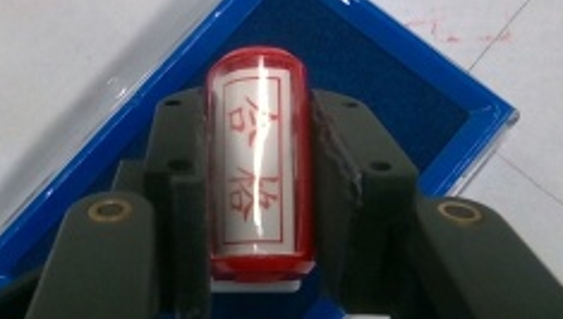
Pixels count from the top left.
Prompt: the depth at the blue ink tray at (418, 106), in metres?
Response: around 0.150 m

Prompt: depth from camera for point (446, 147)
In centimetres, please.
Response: around 14.7 cm

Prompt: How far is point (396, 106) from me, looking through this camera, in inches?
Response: around 5.9 in

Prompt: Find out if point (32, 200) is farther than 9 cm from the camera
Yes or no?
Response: yes

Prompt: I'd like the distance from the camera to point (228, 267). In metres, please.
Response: around 0.102 m

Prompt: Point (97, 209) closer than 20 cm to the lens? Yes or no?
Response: yes

